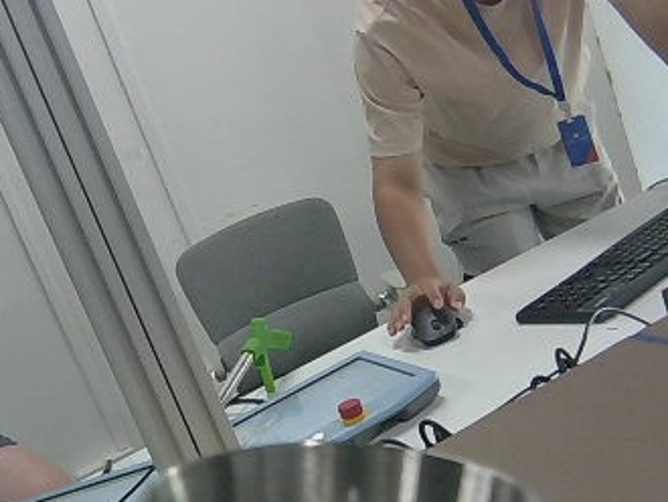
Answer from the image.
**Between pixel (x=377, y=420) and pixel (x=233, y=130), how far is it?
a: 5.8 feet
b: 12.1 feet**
a: 5.8 feet

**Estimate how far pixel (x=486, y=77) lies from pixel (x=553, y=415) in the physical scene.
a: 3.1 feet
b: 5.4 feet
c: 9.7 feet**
a: 3.1 feet

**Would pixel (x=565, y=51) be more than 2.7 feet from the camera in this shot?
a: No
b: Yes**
b: Yes

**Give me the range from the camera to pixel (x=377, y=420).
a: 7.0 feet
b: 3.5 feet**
b: 3.5 feet

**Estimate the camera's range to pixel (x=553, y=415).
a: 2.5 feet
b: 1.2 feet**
a: 2.5 feet

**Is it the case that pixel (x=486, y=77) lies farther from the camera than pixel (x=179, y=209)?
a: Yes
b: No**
b: No

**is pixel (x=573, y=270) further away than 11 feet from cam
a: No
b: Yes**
a: No

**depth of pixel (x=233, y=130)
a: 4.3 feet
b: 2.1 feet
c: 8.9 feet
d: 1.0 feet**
c: 8.9 feet

